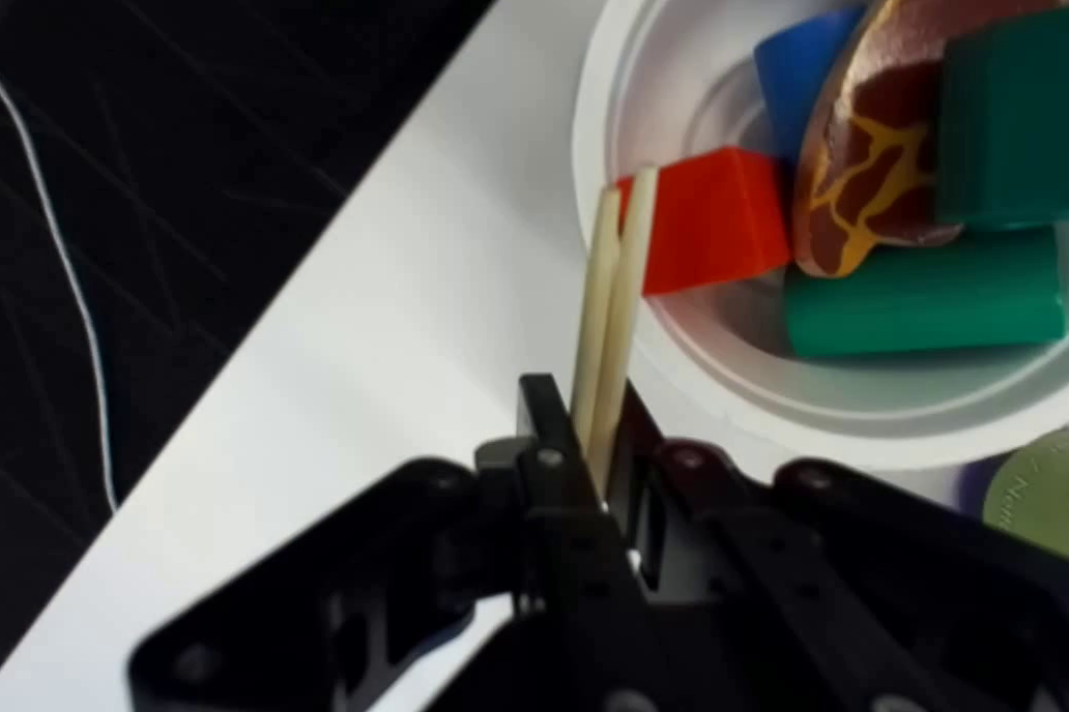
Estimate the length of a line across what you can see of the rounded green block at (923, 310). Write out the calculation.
Physical span ≈ 2.8 cm
Edges: (919, 248), (927, 350)
Span in the image = √((927 − 919)² + (350 − 248)²) = 102 px
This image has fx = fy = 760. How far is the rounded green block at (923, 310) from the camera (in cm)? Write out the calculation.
Depth = focal length × physical span / span in the image = 760 × 2.8 / 102 = 20.9 cm
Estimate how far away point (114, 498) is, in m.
1.068
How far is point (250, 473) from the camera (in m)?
0.267
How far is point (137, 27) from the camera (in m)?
0.982
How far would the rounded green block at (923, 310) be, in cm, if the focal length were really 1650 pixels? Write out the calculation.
Depth = focal length × physical span / span in the image = 1650 × 2.8 / 102 = 45.3 cm
